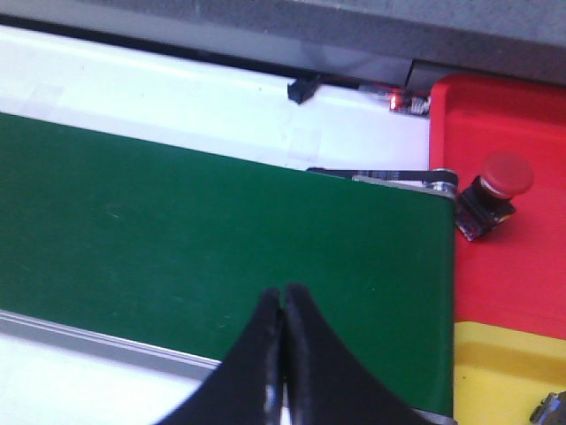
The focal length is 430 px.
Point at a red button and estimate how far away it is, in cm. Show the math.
Pixel: (506, 170)
Opposite edges: (491, 153), (523, 192)
Span in pixels = √((523 − 491)² + (192 − 153)²) = 50 px
True span ≈ 3.7 cm
Depth = focal length × true span ÷ span in pixels = 430 × 3.7 ÷ 50 = 31.8 cm
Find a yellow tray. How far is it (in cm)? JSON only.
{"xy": [508, 369], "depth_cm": 31.5}
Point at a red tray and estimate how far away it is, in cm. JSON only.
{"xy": [511, 270], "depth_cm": 36.3}
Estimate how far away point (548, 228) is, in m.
0.385
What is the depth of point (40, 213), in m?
0.304
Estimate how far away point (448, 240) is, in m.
0.301
